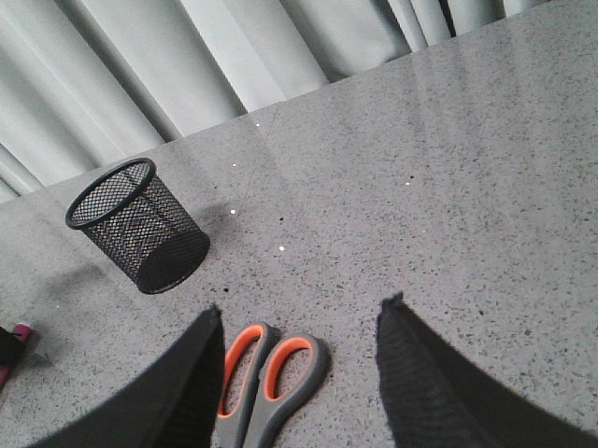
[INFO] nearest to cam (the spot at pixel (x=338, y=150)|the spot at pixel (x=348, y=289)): The spot at pixel (x=348, y=289)
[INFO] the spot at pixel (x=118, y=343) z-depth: 39.6 cm
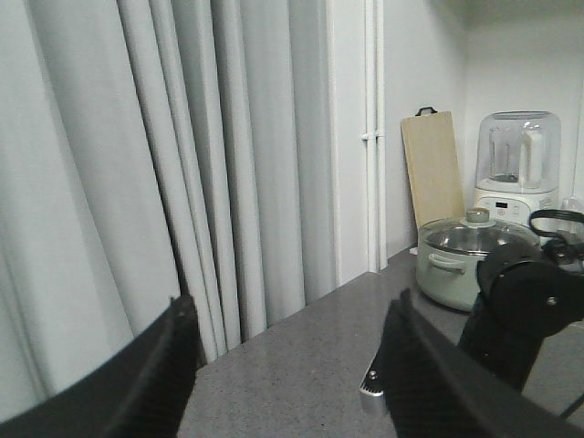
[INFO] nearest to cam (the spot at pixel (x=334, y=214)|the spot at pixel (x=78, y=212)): The spot at pixel (x=78, y=212)
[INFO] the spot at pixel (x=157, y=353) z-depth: 8.3 cm
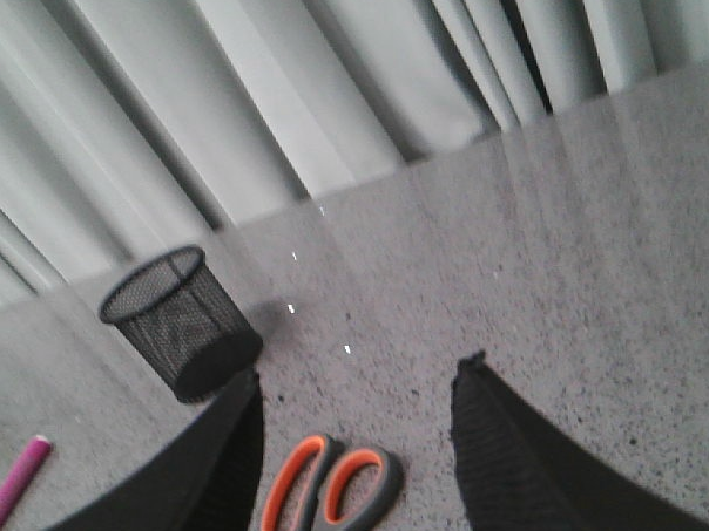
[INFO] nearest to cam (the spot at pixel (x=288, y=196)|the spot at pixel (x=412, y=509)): The spot at pixel (x=412, y=509)
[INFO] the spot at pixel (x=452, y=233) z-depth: 48.9 cm
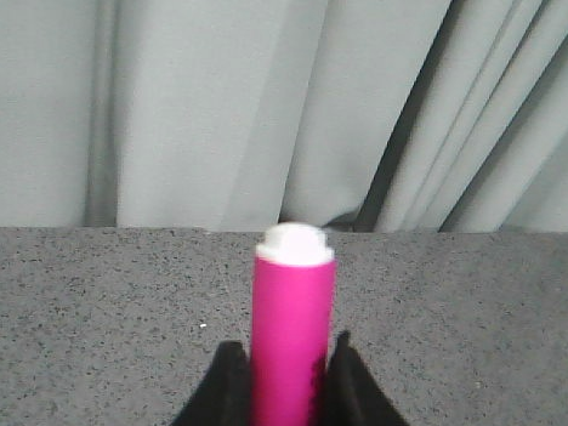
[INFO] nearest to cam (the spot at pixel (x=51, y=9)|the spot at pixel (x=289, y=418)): The spot at pixel (x=289, y=418)
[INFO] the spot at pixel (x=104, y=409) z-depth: 31.6 cm
